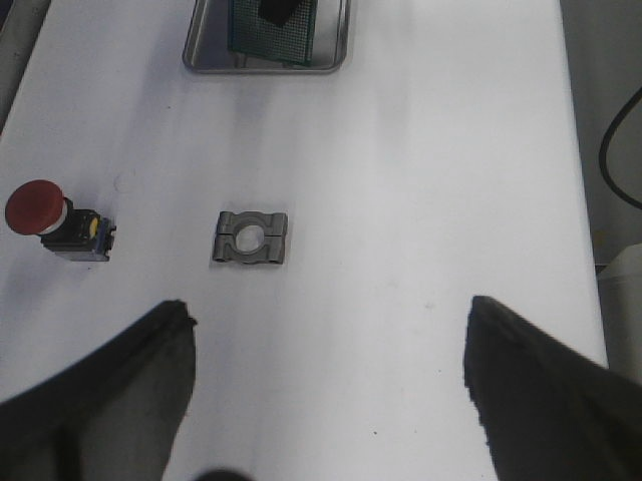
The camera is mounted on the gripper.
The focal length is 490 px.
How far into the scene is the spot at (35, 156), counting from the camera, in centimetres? 42.9 centimetres
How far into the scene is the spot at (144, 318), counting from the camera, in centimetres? 10.0 centimetres
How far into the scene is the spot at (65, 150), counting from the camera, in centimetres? 42.7 centimetres
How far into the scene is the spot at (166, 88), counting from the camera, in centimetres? 44.1 centimetres
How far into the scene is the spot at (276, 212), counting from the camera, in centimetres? 37.0 centimetres
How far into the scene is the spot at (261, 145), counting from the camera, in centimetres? 40.7 centimetres
